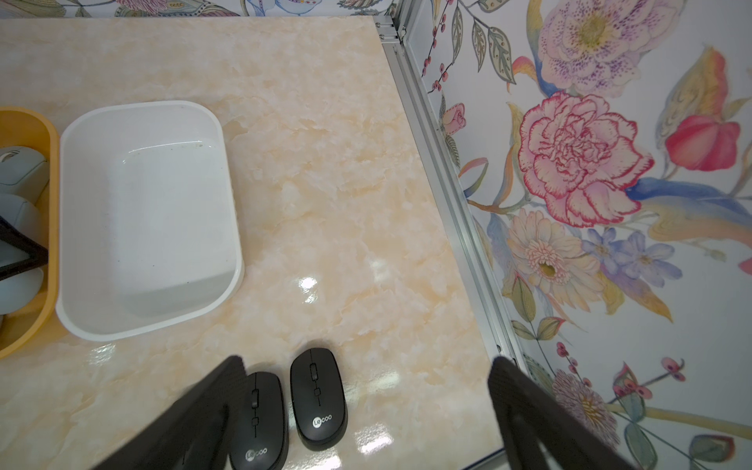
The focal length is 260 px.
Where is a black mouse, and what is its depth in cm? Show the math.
Pixel: (317, 392)
Edge pixels: (292, 403), (344, 394)
Apparent span = sqrt((344 - 292)**2 + (403 - 394)**2) = 53 px
True span ~ 5.7 cm
Distance from the camera = focal length * true span / apparent span = 260 * 5.7 / 53 = 28.0 cm
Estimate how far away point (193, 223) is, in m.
0.346
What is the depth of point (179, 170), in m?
0.362
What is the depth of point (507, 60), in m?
0.364
